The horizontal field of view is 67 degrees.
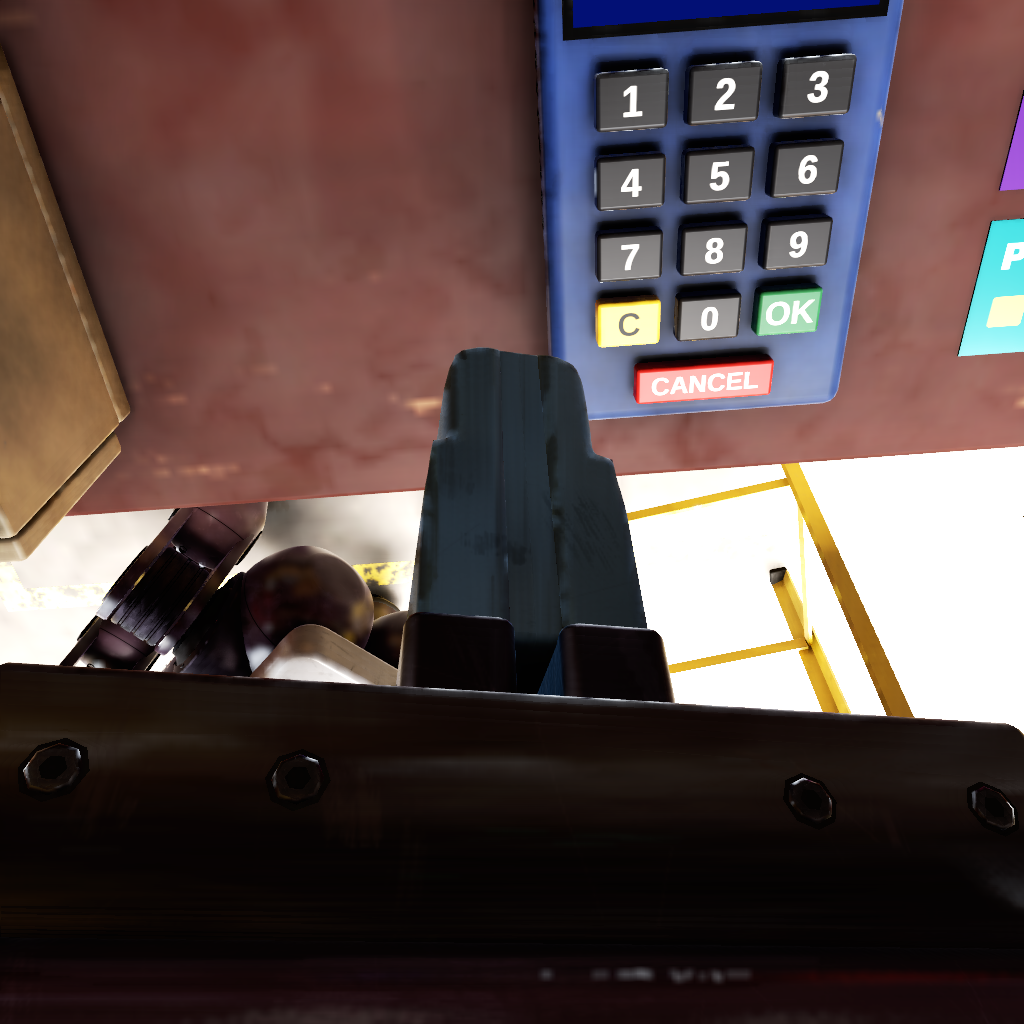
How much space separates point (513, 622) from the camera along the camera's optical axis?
0.272ft

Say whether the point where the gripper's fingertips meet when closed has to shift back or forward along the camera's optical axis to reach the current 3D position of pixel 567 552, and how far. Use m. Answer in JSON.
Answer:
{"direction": "back", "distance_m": 0.041}

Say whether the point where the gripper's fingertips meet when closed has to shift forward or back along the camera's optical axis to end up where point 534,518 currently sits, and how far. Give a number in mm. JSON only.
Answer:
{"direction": "back", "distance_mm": 37}

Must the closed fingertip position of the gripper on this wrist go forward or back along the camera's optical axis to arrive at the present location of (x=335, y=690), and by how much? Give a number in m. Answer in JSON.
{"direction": "back", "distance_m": 0.065}

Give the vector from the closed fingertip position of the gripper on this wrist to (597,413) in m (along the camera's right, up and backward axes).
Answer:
(0.035, 0.026, -0.163)

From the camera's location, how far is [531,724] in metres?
0.067

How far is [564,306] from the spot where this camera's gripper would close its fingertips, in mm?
155

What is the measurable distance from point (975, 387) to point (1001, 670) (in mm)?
1572

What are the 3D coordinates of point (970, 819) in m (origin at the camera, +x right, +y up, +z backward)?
(0.041, -0.027, -0.068)

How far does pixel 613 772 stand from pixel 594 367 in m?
0.232

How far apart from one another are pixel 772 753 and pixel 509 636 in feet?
0.090

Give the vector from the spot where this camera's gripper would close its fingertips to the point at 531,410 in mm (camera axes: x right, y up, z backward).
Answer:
(5, 2, 23)

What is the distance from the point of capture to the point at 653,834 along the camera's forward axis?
0.204ft

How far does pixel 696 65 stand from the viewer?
0.759ft

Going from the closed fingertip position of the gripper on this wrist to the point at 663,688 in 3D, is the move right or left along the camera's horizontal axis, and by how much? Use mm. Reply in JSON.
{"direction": "right", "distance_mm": 18}

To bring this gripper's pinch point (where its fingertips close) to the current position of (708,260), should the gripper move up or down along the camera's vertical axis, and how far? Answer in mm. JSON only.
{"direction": "up", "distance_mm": 72}

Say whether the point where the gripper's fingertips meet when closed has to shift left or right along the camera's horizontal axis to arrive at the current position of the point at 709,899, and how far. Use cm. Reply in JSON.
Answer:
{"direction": "right", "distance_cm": 1.8}

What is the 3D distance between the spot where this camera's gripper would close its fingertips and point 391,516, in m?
1.253

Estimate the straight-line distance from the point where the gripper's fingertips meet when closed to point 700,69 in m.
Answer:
0.165

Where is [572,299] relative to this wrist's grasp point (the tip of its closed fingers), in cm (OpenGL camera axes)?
(2.4, 6.3, -14.0)
